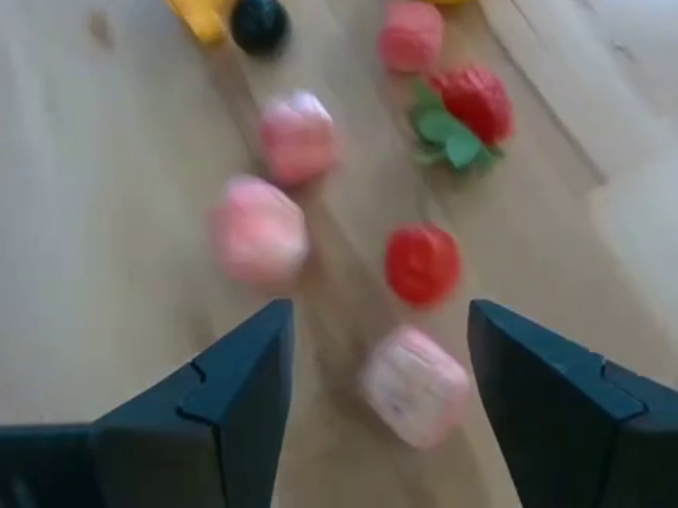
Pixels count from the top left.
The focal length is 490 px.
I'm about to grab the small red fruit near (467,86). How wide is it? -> Approx. 1.8 centimeters.
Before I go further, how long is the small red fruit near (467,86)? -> Approx. 2.6 centimeters.
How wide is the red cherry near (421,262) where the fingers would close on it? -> Approx. 2.3 centimeters.
